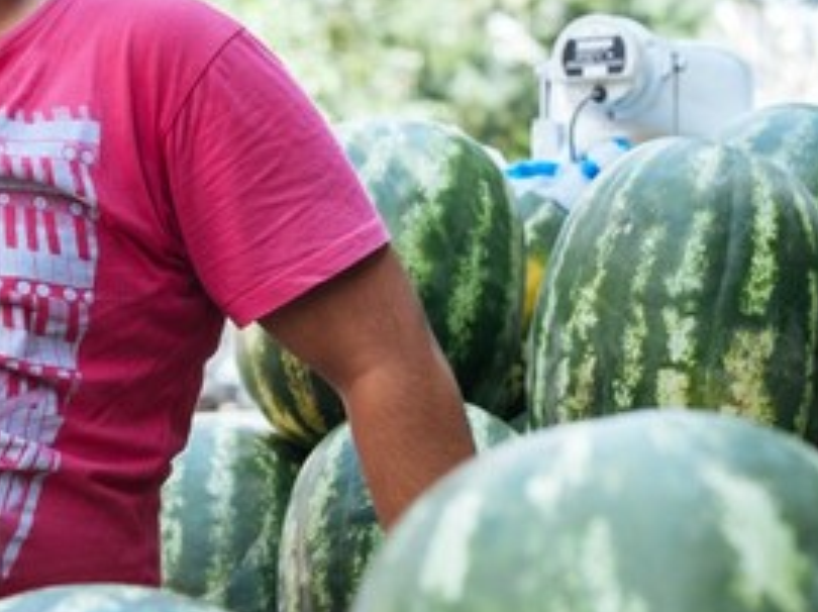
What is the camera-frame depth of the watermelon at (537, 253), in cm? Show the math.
Opposite edges: (518, 193), (528, 330)
Physical size across the line of sight ≈ 21.4 cm
Size in the image = √((528 - 518)² + (330 - 193)²) = 137 px
Focal length ≈ 1930 px
Depth = focal length · physical size / size in the image = 1930 · 21.4 / 137 = 301.5 cm
